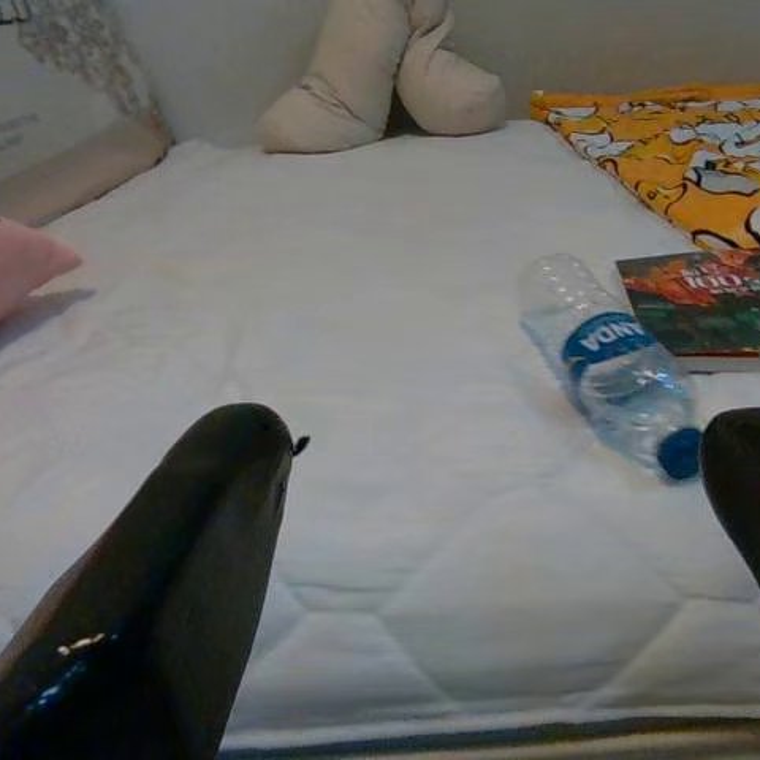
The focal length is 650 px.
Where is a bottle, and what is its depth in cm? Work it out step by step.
Location: (611, 361)
Opposite edges: (571, 403), (655, 337)
Size in the image = √((655 − 571)² + (403 − 337)²) = 107 px
Actual size ≈ 6.6 cm
Depth = focal length × actual size ÷ size in the image = 650 × 6.6 ÷ 107 = 40.1 cm
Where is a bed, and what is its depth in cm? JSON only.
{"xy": [390, 396], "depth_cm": 44.8}
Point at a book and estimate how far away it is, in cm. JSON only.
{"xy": [737, 309], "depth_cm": 49.0}
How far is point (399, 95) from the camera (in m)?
1.24
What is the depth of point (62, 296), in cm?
65.0
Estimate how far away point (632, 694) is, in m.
0.32
